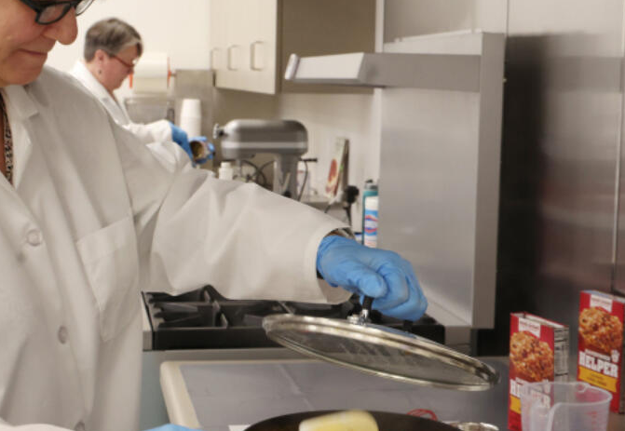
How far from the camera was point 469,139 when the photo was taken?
1888mm

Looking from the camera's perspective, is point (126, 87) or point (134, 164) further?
point (126, 87)

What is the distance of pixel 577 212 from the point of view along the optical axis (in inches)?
68.0

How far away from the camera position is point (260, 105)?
5321 mm

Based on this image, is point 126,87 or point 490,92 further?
point 126,87

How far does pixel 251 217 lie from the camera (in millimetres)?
1428

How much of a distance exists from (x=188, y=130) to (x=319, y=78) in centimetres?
318

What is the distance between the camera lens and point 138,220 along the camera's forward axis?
4.86ft

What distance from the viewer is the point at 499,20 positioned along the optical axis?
6.58 feet

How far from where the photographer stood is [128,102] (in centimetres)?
511

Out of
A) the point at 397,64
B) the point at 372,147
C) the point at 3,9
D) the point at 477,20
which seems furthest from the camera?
the point at 372,147

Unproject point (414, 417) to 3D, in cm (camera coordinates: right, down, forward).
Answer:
(12, 24, 118)

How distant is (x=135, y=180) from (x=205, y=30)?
13.7 feet

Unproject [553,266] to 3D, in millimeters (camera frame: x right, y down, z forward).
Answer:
(432, 92, 1816)

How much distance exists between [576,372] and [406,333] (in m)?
0.78

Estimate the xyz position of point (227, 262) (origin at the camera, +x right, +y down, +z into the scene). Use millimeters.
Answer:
(-125, 70, 1445)

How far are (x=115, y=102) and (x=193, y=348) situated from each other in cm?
238

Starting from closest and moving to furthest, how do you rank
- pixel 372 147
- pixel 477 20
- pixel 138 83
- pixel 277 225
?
pixel 277 225, pixel 477 20, pixel 372 147, pixel 138 83

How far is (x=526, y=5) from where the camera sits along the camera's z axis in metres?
1.89

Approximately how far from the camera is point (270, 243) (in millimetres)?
1408

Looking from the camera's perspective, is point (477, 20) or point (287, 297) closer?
point (287, 297)

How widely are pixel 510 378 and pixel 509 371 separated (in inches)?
1.1

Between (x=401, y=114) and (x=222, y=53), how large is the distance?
2663 mm
